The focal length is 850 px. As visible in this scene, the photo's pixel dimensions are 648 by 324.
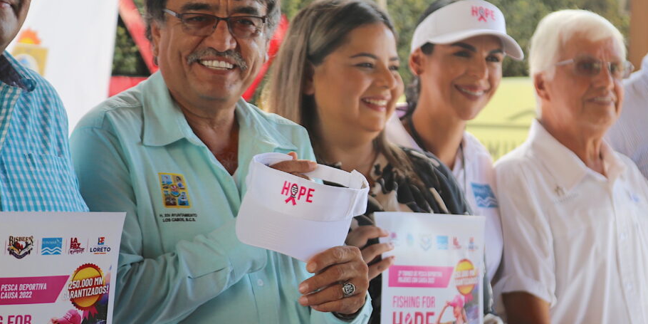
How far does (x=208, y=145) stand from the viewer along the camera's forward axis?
196 cm

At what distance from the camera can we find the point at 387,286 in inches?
88.3

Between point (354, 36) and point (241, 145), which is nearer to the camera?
point (241, 145)

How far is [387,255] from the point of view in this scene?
7.28 feet

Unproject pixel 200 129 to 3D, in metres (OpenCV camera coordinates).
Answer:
(-0.28, -0.07, 1.98)

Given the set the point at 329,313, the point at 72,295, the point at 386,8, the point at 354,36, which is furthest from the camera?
the point at 386,8

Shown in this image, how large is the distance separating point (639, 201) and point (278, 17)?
162 centimetres

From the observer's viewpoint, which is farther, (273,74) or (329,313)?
(273,74)

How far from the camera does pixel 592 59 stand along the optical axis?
2.91m

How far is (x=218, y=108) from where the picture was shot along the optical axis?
6.48 ft

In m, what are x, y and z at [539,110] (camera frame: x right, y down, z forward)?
(0.77, -0.18, 3.00)

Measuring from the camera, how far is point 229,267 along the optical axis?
5.59 ft

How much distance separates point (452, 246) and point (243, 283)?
2.40 feet

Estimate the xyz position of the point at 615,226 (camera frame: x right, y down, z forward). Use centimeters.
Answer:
(98, 21, 281)

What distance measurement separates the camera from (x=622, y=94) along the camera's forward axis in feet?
9.76

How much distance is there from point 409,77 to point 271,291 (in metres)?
1.21

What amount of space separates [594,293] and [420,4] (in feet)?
3.80

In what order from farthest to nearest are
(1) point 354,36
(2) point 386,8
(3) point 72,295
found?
(2) point 386,8, (1) point 354,36, (3) point 72,295

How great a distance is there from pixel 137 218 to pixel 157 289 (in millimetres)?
175

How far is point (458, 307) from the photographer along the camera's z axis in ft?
7.64

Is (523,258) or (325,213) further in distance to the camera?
(523,258)

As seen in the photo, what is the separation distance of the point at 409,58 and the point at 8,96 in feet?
5.05

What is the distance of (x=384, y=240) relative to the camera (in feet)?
7.33
